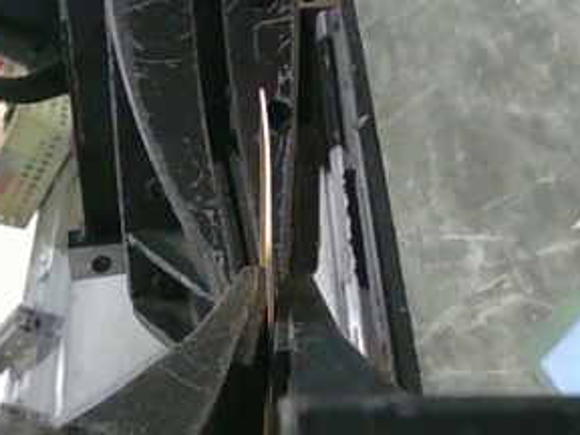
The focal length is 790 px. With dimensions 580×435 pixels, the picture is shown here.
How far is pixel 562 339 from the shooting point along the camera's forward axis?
32.1 cm

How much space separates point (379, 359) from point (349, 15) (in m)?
0.277

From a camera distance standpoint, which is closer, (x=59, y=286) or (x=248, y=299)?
(x=248, y=299)

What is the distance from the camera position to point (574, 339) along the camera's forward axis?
315 mm

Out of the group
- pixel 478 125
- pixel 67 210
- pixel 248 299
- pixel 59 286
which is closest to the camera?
pixel 248 299

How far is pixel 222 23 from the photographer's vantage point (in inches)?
8.22

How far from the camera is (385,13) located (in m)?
0.540

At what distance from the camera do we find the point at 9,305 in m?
1.045

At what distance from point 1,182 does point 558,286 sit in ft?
2.826

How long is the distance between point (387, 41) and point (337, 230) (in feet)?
0.443

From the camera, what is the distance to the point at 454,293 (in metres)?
0.393

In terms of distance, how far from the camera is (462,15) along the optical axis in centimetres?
46.8

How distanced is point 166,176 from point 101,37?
0.045 meters

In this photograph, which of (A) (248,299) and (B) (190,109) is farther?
(B) (190,109)

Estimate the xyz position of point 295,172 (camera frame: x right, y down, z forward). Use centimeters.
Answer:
(0.1, -1.2, 21.5)

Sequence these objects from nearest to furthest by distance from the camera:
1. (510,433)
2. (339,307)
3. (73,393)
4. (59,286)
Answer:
(510,433) < (339,307) < (73,393) < (59,286)

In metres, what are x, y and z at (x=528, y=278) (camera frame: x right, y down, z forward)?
(0.108, 0.028, 0.357)

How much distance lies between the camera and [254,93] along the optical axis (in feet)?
0.671

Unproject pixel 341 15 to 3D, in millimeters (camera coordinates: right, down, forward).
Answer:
(39, -153, 592)

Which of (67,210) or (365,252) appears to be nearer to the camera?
(365,252)

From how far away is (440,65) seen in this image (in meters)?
0.470

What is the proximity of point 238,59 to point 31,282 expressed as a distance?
85.5cm

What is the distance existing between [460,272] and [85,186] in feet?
0.717
